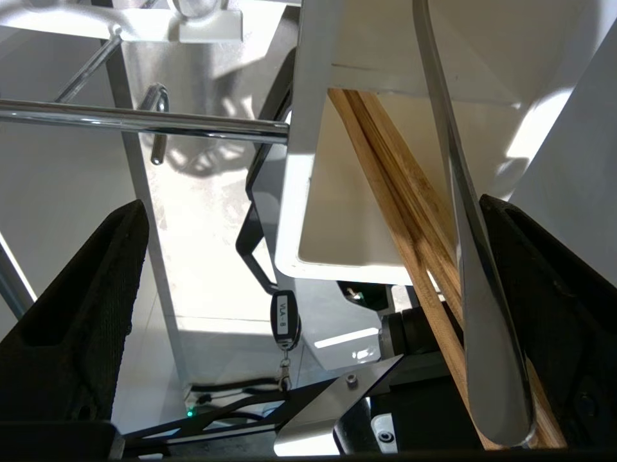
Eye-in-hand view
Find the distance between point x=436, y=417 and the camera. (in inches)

It's roughly 13.2 in from the lens.

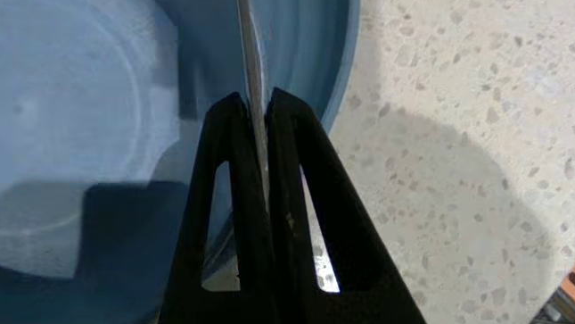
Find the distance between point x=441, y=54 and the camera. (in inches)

It's roughly 7.4 in from the lens.

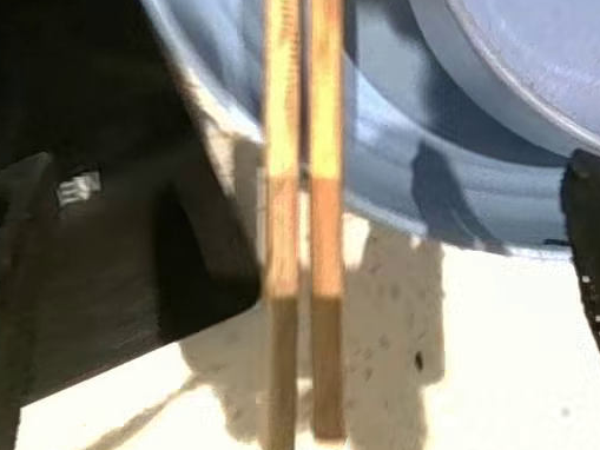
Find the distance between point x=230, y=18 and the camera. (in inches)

It's roughly 6.7 in from the lens.

